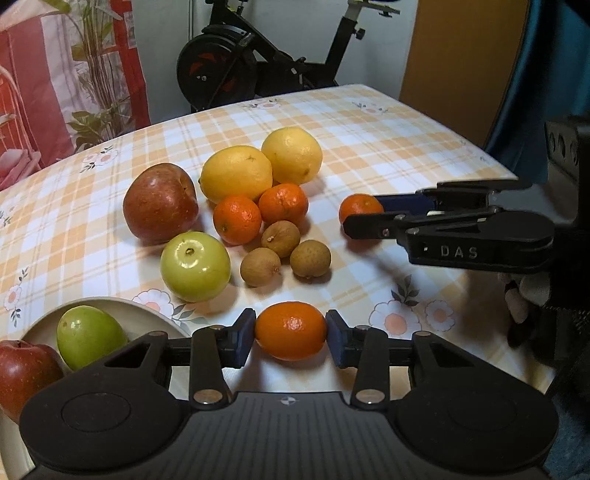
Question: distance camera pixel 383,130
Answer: 36.6 cm

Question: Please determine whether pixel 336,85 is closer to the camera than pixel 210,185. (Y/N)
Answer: N

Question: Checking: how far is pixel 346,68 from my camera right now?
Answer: 113.7 cm

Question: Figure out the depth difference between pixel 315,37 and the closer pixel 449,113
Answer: 40.3 cm

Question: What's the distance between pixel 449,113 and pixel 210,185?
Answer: 78.2 cm

